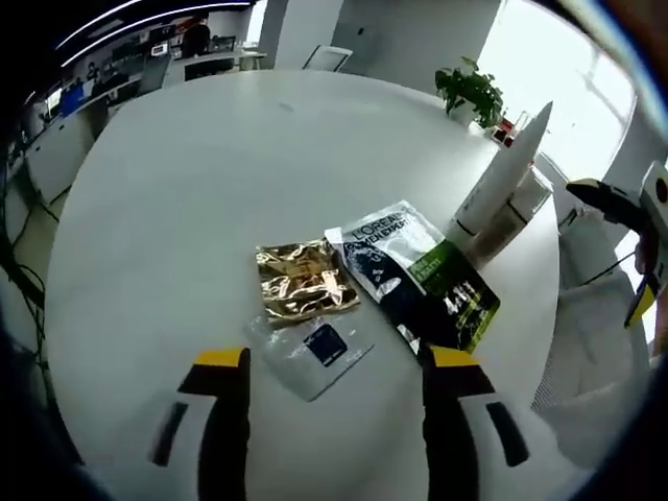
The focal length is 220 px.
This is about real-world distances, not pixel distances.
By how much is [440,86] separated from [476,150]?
528mm

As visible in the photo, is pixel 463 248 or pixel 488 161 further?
pixel 488 161

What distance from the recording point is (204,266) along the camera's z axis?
0.143m

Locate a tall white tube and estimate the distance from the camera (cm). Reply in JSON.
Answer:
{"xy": [501, 171], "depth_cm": 13.6}

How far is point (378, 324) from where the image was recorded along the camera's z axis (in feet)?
0.488

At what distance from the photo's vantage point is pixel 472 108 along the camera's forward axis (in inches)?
27.17

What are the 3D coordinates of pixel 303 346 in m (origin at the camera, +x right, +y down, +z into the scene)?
(-0.022, 0.061, 0.128)

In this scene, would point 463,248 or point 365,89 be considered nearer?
point 463,248

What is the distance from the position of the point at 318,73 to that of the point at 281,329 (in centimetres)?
100.3

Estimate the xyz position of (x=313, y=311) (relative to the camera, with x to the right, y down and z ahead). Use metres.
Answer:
(-0.016, 0.041, 0.140)

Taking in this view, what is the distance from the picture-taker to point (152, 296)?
11.6 centimetres

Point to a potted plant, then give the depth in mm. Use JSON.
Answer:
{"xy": [471, 91], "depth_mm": 632}

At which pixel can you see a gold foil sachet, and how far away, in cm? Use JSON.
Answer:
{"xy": [304, 282], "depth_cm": 15.1}

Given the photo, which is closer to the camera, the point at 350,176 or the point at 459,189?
the point at 350,176

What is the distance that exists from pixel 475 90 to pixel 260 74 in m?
0.877

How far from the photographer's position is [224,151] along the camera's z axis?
0.233 meters

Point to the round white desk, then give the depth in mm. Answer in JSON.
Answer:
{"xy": [157, 209], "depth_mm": 159}

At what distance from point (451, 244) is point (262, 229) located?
7.26 inches

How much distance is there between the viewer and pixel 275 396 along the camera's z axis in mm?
105

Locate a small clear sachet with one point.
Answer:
(314, 352)

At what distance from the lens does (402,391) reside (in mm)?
121

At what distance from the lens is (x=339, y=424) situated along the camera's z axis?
102 mm
